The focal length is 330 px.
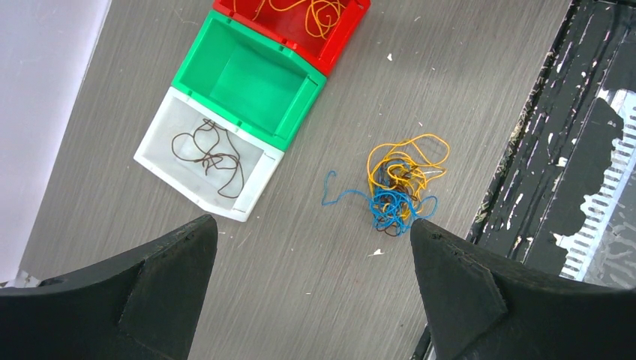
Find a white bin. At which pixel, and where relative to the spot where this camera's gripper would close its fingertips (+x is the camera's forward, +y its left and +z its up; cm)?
(161,161), offset (33.6, 23.3, 4.9)

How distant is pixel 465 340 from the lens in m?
0.094

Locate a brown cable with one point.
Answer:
(210, 154)

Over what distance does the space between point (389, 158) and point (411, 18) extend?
0.203 metres

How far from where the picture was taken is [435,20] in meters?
0.452

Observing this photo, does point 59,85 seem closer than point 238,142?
No

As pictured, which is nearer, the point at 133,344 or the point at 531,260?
the point at 133,344

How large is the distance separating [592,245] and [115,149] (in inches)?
28.91

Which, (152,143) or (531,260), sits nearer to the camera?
(531,260)

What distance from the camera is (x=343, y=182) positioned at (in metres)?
0.477

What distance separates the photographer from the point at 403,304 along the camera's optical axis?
454 millimetres

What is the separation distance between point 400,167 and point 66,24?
60.5 centimetres

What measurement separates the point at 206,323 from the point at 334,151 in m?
0.344

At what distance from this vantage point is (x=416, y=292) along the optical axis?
0.450m

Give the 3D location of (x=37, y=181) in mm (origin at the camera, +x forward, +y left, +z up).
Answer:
(600, 525, 2)

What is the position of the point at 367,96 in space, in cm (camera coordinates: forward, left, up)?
(47.1, -7.3, 12.5)

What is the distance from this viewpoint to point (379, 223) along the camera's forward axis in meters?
0.436

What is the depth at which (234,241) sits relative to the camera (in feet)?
1.688

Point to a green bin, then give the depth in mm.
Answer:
(251,79), 509 mm

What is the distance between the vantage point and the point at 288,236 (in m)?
0.494
